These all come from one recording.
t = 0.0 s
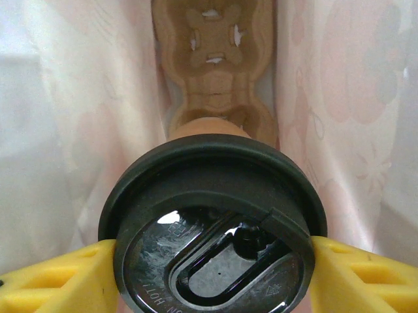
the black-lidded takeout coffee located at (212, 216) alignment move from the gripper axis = Left by 0.00 metres; up by 0.02 metres.
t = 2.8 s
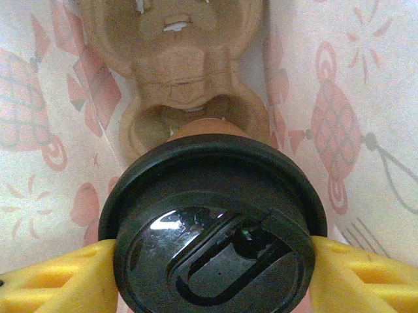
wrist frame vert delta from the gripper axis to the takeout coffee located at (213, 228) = Up by 0.02 metres.
